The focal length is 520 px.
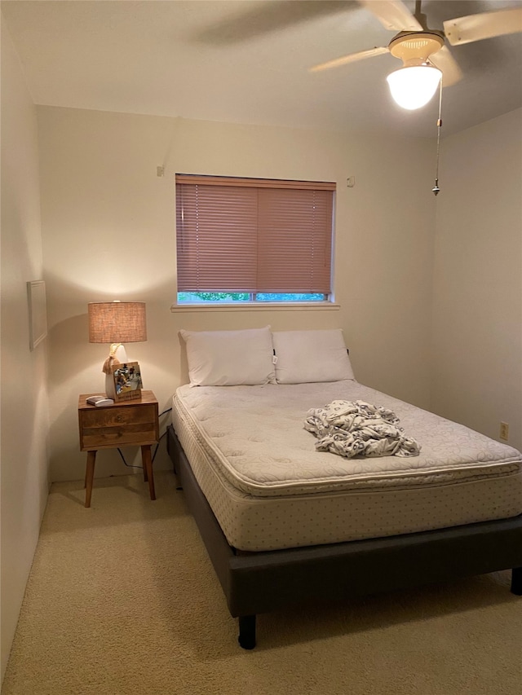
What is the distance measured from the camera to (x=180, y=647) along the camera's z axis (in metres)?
1.90

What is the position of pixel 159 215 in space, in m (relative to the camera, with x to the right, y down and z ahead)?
(-0.70, -0.91, 3.57)

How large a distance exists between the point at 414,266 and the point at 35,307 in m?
2.84

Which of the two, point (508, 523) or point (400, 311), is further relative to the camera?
point (400, 311)

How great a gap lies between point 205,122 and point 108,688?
10.7 ft

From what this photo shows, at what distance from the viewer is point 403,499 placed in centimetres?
202

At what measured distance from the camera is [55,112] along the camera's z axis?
329cm

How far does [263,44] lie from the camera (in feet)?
7.86

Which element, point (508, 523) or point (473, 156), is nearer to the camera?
point (508, 523)

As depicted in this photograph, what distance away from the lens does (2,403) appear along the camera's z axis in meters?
1.89

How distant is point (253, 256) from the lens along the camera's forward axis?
3854mm

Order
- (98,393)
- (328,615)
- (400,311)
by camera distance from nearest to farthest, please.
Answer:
(328,615) < (98,393) < (400,311)

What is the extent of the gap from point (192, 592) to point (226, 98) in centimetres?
272

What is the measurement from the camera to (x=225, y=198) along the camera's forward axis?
147 inches

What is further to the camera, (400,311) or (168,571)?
(400,311)

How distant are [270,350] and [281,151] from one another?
145 centimetres

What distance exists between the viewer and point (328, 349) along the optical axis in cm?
376

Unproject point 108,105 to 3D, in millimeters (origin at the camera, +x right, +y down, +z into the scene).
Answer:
(-968, -1533, 3281)

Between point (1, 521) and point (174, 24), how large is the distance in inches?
82.3

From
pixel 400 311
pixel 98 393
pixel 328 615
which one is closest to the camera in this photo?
pixel 328 615

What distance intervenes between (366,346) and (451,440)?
5.96 ft

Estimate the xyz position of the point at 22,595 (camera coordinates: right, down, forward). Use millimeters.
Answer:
(-1003, 1042, 2180)

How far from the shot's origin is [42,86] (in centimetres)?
295
